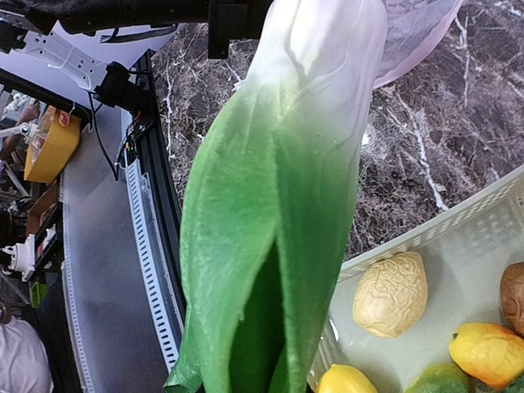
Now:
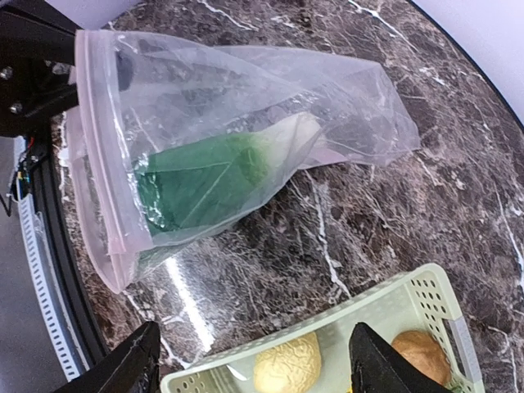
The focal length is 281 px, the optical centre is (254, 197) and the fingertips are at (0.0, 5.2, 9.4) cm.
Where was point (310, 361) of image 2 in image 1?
[416, 281]
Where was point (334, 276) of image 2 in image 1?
[439, 201]
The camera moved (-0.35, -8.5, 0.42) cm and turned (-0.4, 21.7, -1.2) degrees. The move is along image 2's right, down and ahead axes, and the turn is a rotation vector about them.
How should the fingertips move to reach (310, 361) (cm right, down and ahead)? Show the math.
In image 1: (416, 281)
Lens distortion: too large to triangulate
Estimated depth ≈ 23.0 cm
Right of the camera ≈ 5.3 cm
Down from the camera ≈ 15.5 cm
From the fingertips = (right, down, depth) − fingertips = (5.3, 15.5, 23.0) − (0.0, 5.2, 9.4) = (5.3, 10.3, 13.6) cm
Between the fingers? no
